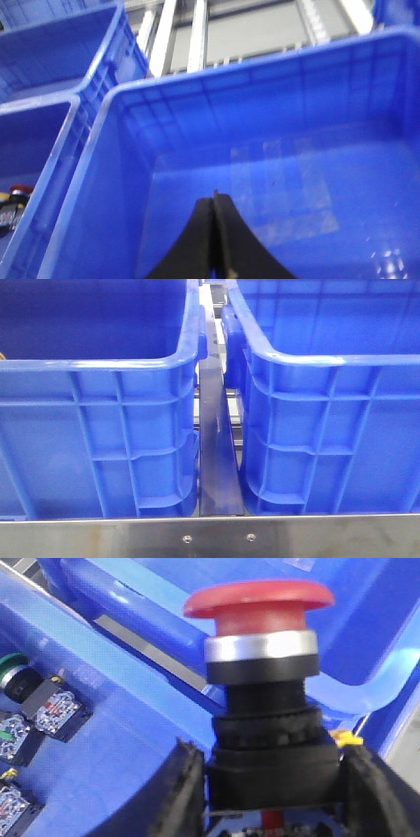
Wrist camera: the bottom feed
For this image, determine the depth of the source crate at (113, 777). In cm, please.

Around 37.3 cm.

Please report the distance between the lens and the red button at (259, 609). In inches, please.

Around 4.2 in.

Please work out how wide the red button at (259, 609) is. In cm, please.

Around 1.2 cm.

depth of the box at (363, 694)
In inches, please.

Around 9.5 in.

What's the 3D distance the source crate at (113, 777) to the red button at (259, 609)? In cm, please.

Around 31.2 cm.

